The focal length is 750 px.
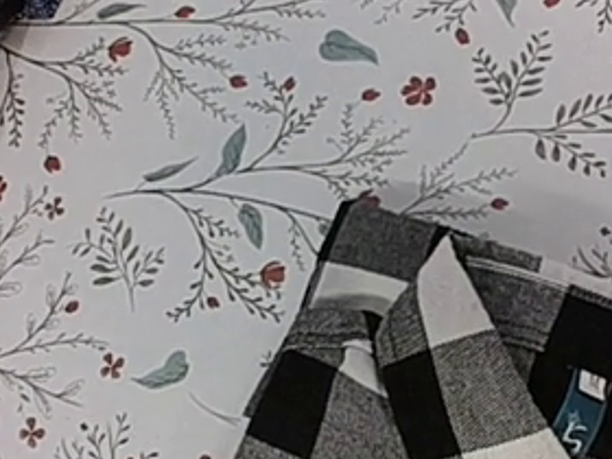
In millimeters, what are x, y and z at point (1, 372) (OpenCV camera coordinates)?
(-155, 72, 352)

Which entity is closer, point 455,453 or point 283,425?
point 455,453

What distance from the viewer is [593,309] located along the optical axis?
249mm

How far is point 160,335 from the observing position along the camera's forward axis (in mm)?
337

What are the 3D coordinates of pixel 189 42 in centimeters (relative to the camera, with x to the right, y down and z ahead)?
(-6.4, -10.0, 39.1)

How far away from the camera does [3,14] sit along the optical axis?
1.296 feet

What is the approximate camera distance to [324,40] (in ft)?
1.211

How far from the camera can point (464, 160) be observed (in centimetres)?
32.8

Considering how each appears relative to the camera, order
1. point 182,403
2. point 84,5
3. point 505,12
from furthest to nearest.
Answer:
point 84,5 → point 505,12 → point 182,403

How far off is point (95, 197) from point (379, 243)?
0.160 metres

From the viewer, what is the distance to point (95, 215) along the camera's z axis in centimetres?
36.8

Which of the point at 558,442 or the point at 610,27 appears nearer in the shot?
the point at 558,442

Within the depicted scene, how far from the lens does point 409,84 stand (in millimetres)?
349

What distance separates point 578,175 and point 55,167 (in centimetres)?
26.5

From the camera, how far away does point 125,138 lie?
0.379 metres

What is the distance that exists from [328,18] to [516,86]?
0.342 ft

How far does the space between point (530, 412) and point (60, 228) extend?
251 mm

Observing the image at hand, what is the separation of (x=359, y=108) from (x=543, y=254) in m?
0.112

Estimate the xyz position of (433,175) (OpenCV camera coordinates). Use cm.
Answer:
(5.7, -2.4, 33.0)

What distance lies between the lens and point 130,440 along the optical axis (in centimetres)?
32.4

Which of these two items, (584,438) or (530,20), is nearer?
(584,438)

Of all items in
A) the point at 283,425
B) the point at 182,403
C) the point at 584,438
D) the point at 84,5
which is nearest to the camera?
the point at 584,438

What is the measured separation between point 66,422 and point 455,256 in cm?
20.1
